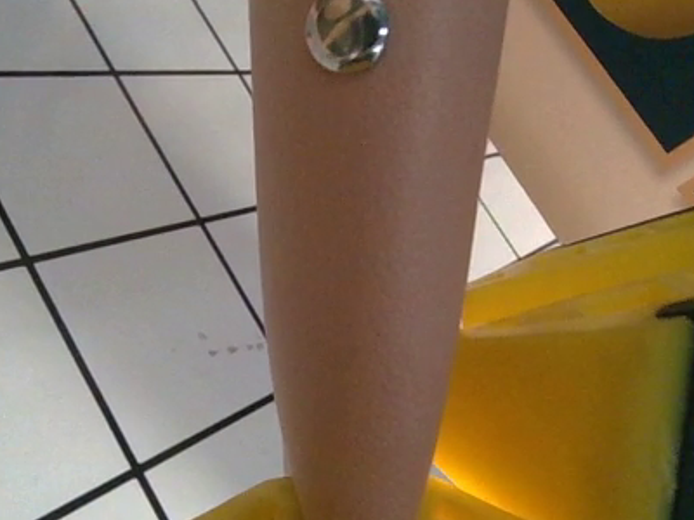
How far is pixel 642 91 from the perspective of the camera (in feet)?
2.123

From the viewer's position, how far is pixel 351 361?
2.37 inches

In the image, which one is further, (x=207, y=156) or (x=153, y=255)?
(x=207, y=156)

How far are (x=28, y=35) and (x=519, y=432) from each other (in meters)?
0.356

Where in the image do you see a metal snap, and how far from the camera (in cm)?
(346, 30), 5.4 cm

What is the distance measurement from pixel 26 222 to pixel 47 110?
0.233ft

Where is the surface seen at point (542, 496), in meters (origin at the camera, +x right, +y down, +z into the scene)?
(0.023, 0.028, 0.080)

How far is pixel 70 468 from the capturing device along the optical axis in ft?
0.829

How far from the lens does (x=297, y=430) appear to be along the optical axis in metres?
0.064

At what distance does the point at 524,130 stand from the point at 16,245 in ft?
1.797

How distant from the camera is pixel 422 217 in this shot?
58 millimetres

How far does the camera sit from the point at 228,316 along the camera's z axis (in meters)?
0.343

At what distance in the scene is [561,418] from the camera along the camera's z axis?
3.02 inches

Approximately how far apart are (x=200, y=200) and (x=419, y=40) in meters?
0.331

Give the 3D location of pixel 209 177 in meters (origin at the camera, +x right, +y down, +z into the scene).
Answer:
(-0.078, -0.047, 0.387)

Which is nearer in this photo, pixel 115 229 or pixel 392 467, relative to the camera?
pixel 392 467

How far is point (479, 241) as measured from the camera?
0.555 m

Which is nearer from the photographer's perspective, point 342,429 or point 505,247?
point 342,429
